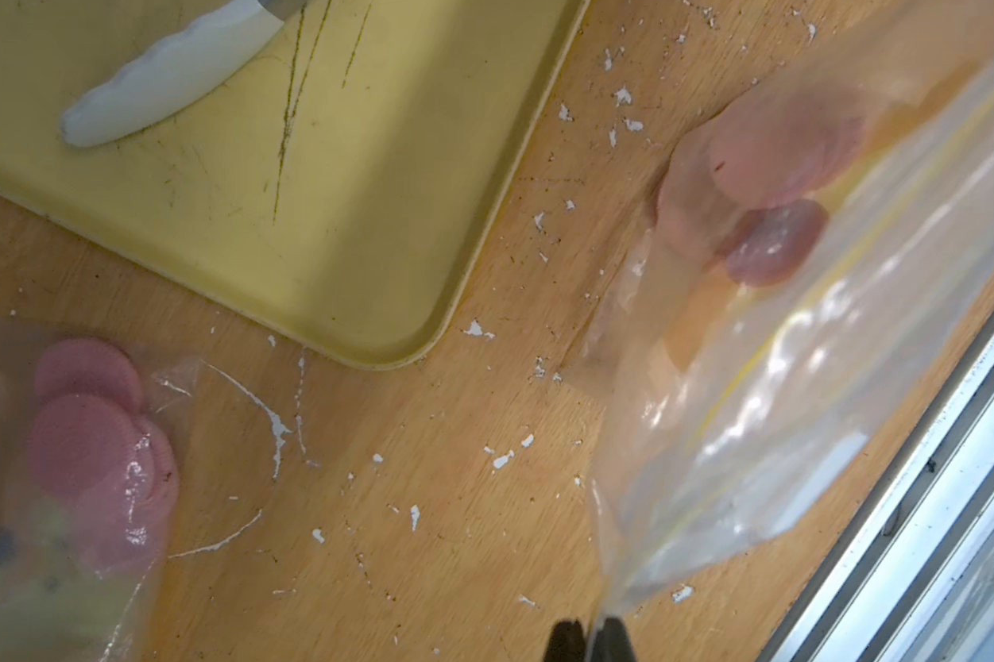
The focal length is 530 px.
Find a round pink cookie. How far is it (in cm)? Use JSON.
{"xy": [81, 364], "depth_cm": 22.8}
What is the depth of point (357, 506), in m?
0.247
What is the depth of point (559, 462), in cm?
25.0
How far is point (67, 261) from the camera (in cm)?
22.4
